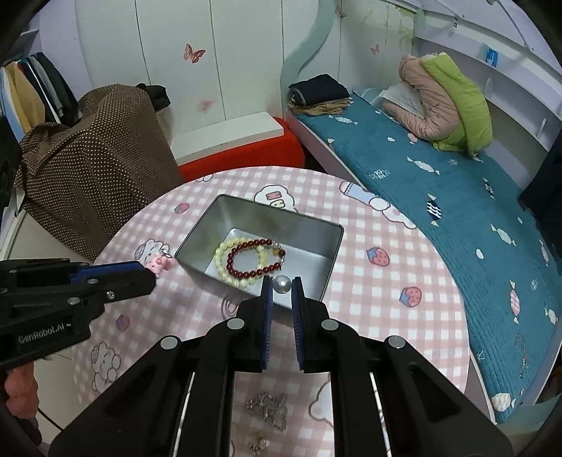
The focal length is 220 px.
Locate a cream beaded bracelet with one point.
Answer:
(225, 262)

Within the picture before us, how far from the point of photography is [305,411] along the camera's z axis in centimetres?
15.5

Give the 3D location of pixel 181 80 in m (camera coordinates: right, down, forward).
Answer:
(-0.559, -0.840, 0.922)

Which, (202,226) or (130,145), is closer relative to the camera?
(202,226)

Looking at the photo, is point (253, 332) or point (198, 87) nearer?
point (253, 332)

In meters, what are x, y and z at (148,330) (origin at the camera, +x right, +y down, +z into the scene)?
(-0.162, 0.125, 0.209)

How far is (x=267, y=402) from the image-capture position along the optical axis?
16.3 cm

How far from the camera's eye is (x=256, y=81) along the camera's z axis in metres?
1.089

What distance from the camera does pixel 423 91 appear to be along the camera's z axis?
81.5cm

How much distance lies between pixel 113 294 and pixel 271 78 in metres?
1.393

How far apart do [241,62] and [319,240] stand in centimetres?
124.5

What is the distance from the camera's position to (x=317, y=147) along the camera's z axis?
3.396ft

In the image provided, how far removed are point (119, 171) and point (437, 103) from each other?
139.6 cm

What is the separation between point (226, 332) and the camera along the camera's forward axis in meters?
0.073

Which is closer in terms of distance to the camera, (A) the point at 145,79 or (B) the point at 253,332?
(B) the point at 253,332

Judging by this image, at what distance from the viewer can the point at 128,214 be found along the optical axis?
57.2 centimetres

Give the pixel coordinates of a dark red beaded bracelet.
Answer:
[254, 258]

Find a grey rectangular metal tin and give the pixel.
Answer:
[330,246]

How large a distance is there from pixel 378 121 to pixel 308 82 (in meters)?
0.470

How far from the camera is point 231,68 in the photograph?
97.9cm

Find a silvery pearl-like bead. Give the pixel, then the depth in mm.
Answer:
(282, 283), 121 mm
